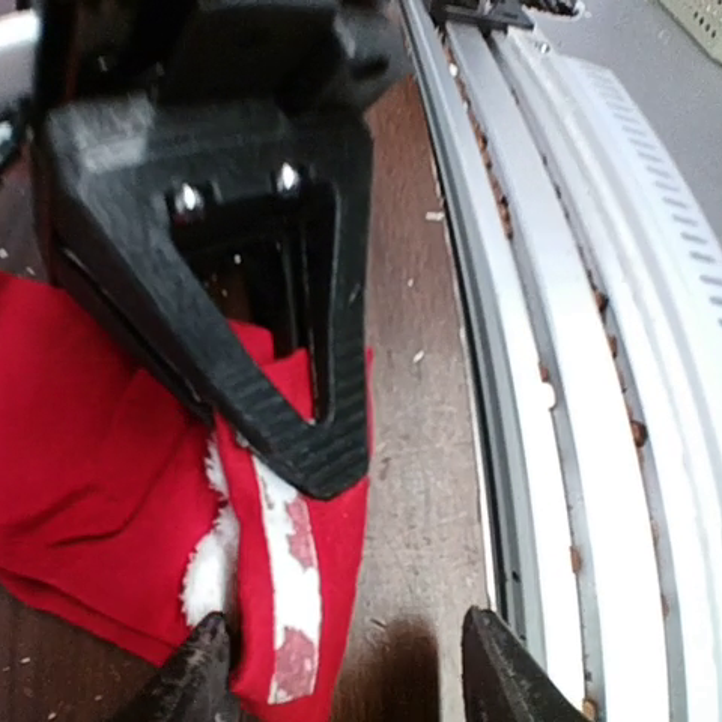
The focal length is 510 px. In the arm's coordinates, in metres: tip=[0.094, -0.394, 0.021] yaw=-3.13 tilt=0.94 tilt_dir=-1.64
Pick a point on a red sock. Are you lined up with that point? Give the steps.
Red sock: at (32, 436)
Where the gripper would land, going straight down: (349, 633)
Gap right in the picture ≈ -0.081 m
Gap up in the picture ≈ 0.041 m
Picture right, in the arm's axes = (cos(yaw), sin(yaw)) = (cos(-3.13), sin(-3.13)) = (-1.000, -0.012)
Picture up, in the arm's axes = (-sin(yaw), cos(yaw)) = (0.012, -1.000)
Move = gap right × picture right + gap up × picture up = -0.081 × (-1.000, -0.012) + 0.041 × (0.012, -1.000) = (0.081, -0.040) m
New position = tip + move = (0.094, -0.394) + (0.081, -0.040) = (0.175, -0.434) m
Distance to move = √(0.081² + (-0.040)²) = 0.090 m
Lined up (within 0.02 m)? 0.090 ≥ 0.02, so no
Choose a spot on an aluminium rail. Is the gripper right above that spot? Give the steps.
Aluminium rail: at (557, 378)
Where the gripper would land, going straight down: (349, 633)
Gap right in the picture ≈ 0.066 m
Gap up in the picture ≈ 0.071 m
Picture right, in the arm's axes = (cos(yaw), sin(yaw)) = (cos(-3.13), sin(-3.13)) = (-1.000, -0.012)
Picture up, in the arm's axes = (-sin(yaw), cos(yaw)) = (0.012, -1.000)
Move = gap right × picture right + gap up × picture up = 0.066 × (-1.000, -0.012) + 0.071 × (0.012, -1.000) = (-0.065, -0.072) m
New position = tip + move = (0.094, -0.394) + (-0.065, -0.072) = (0.029, -0.466) m
Distance to move = √((-0.065)² + (-0.072)²) = 0.097 m
Lined up (within 0.02 m)? 0.097 ≥ 0.02, so no
